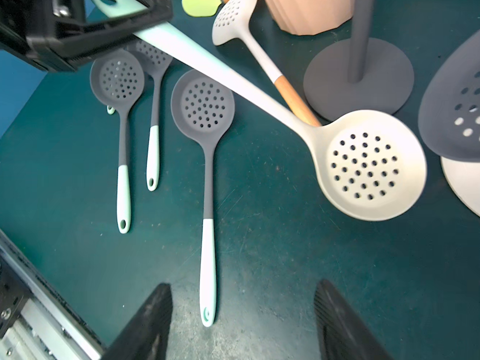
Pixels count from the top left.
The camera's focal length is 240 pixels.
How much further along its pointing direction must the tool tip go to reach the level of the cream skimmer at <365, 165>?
16.8 centimetres
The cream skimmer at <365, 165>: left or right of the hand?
Right
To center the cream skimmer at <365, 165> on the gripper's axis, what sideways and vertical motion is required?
13.7 centimetres right, 3.5 centimetres down
